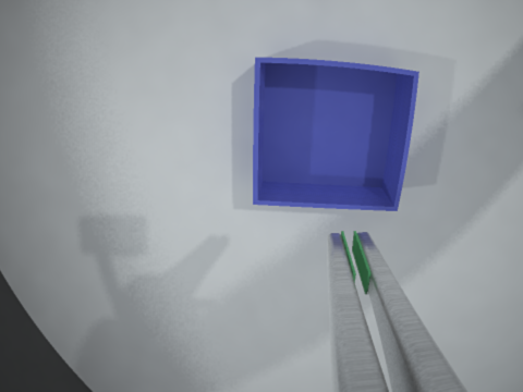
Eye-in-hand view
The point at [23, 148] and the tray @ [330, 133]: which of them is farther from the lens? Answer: point at [23, 148]
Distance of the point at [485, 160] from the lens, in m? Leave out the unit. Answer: 0.259
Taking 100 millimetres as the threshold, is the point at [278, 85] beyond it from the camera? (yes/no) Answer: yes
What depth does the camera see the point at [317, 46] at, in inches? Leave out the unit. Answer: 9.4
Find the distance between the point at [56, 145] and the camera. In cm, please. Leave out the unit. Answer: 29.9
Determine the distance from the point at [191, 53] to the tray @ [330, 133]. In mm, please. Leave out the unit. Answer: 142
